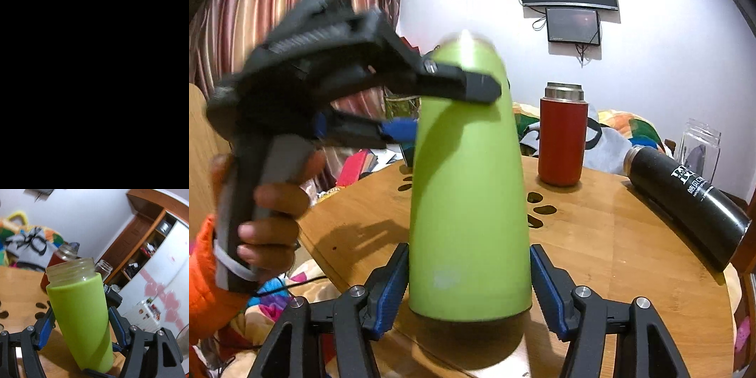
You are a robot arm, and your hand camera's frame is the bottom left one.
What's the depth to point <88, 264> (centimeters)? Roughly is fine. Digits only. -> 9
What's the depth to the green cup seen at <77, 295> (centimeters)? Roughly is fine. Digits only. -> 8
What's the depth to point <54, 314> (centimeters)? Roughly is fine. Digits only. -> 10
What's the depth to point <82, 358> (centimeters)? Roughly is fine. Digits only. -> 10
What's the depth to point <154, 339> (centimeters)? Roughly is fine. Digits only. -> 6
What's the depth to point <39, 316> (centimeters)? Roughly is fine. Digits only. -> 17
